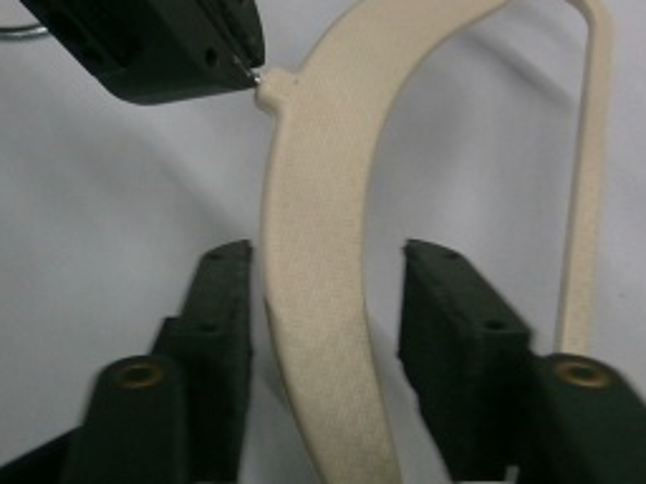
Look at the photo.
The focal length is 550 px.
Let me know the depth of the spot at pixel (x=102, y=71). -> Relative to the camera, the spot at pixel (x=102, y=71) sits at a depth of 9.2 cm.
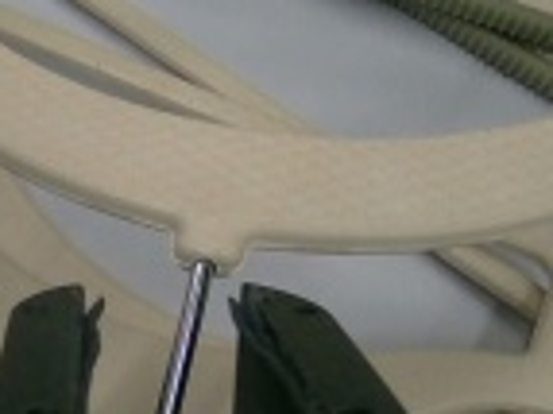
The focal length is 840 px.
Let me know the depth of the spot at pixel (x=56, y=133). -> Relative to the camera, the spot at pixel (x=56, y=133) sits at a depth of 8.5 cm.
